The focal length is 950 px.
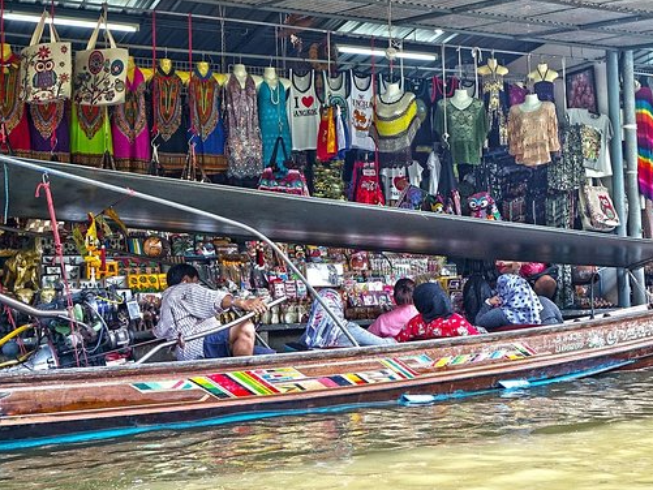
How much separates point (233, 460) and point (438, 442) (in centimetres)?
119

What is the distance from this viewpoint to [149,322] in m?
8.89

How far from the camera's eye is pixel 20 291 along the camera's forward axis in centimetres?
870

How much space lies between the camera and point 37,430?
572 centimetres

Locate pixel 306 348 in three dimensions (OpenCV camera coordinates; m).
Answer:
(-0.17, 0.88, 8.04)

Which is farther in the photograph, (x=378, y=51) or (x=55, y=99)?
(x=378, y=51)

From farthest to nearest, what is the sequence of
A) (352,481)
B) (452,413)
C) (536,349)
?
(536,349), (452,413), (352,481)

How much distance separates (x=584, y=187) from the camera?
454 inches

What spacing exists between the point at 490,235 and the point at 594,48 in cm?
442

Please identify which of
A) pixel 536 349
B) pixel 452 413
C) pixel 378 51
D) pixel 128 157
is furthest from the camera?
pixel 378 51

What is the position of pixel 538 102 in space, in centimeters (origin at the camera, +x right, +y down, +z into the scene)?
(249, -168, 1122)

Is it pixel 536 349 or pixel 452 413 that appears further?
pixel 536 349

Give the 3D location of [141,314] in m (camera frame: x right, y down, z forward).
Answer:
(-1.71, 0.64, 8.76)

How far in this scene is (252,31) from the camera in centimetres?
1102

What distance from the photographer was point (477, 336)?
748 centimetres

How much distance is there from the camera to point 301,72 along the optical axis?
416 inches

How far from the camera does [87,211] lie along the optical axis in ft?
22.3

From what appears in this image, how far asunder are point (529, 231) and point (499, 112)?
11.8 feet

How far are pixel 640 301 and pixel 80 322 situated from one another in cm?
755

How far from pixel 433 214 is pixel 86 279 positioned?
3.54 m

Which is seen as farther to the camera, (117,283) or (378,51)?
(378,51)

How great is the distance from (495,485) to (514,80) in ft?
28.1

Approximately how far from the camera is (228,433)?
6.07 metres
